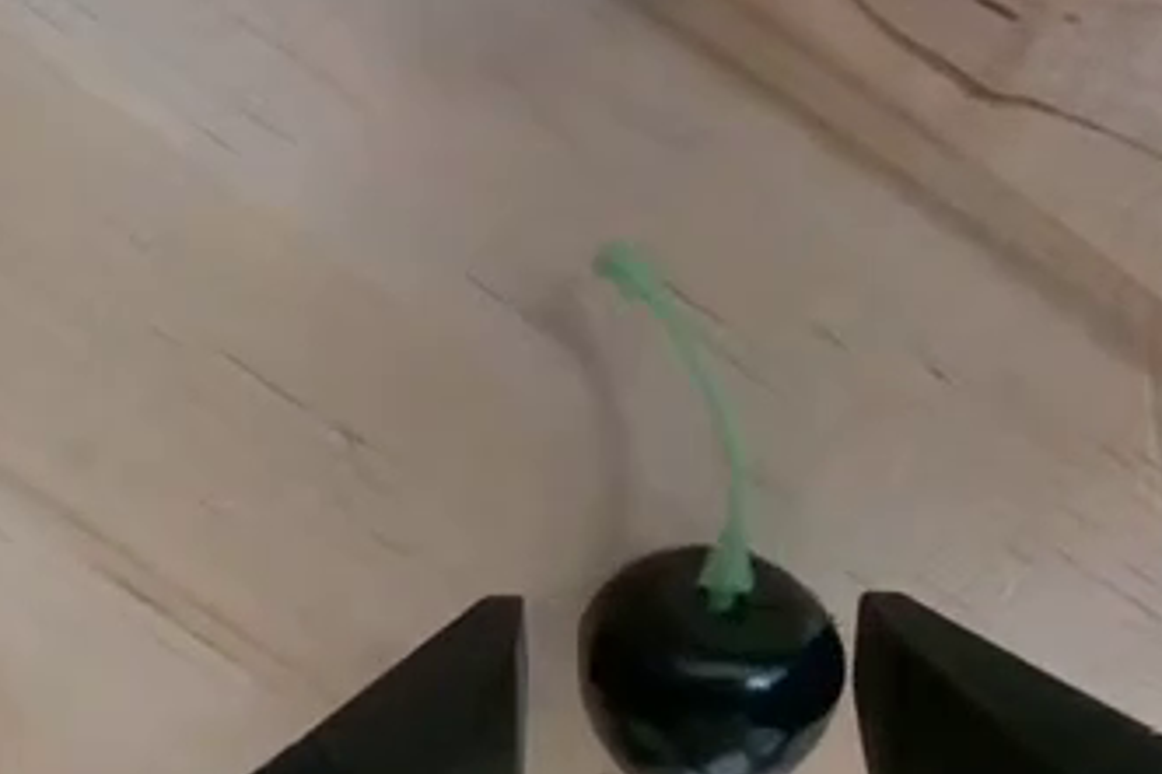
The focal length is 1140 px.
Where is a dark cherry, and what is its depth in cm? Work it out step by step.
Location: (712, 688)
Opposite edges: (615, 579), (796, 760)
Apparent size = √((796 - 615)² + (760 - 579)²) = 256 px
Real size ≈ 2.4 cm
Distance from the camera = focal length × real size / apparent size = 1140 × 2.4 / 256 = 10.7 cm
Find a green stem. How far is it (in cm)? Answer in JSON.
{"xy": [729, 569], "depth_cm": 11.0}
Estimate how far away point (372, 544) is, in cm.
12.6
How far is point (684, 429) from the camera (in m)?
0.116
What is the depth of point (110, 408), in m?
0.124
